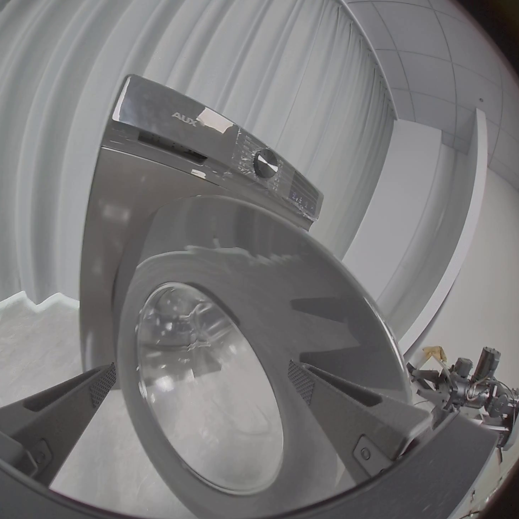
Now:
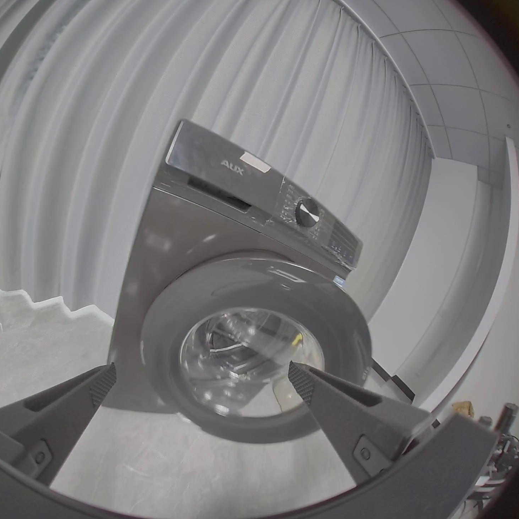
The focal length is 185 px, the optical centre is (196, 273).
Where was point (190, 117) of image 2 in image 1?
[140, 74]
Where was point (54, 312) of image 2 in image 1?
[19, 306]
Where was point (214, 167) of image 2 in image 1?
[165, 120]
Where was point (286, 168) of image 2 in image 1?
[244, 122]
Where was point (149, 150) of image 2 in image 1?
[95, 115]
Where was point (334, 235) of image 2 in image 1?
[294, 186]
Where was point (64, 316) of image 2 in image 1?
[30, 310]
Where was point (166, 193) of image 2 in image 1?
[116, 152]
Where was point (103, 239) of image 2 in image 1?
[57, 218]
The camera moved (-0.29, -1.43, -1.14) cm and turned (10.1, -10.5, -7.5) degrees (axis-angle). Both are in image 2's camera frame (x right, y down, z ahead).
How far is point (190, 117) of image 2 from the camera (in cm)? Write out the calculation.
Match in image 1: (140, 74)
Lens distortion: too large to triangulate
Estimated depth ~ 64.4 cm
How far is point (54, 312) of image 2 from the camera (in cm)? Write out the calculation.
Match in image 1: (19, 306)
Lens distortion: too large to triangulate
Estimated depth ~ 81.2 cm
